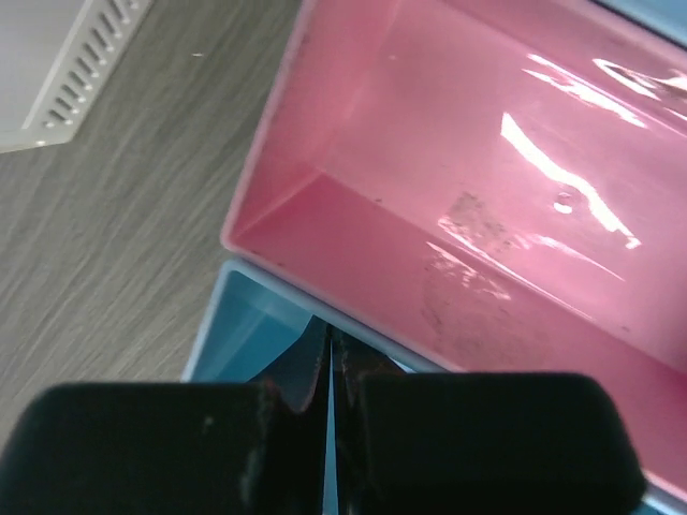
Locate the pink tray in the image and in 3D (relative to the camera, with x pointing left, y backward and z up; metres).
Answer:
(451, 182), at (-0.038, -0.150, 0.027)

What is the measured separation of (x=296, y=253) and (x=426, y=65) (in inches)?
3.06

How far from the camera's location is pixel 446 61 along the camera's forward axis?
5.31 inches

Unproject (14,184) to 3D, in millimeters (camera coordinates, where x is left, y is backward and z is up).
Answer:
(161, -203, 37)

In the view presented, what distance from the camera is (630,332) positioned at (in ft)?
0.51

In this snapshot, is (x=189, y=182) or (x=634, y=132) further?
(x=189, y=182)

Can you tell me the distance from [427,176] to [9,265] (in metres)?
0.23

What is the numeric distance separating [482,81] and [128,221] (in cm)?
16.2

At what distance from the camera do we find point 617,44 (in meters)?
0.12

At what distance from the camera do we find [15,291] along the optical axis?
0.23m

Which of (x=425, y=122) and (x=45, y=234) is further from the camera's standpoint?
(x=45, y=234)

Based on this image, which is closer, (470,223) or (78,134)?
(470,223)

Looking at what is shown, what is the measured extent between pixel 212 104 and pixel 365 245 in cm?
8.6

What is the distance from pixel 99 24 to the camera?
142 mm

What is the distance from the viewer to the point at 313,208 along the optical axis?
0.14 m

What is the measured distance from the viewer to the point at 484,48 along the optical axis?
13.0 centimetres

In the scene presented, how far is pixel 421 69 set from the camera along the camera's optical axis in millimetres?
138

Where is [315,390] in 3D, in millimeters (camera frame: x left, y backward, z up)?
(5, -76, -23)
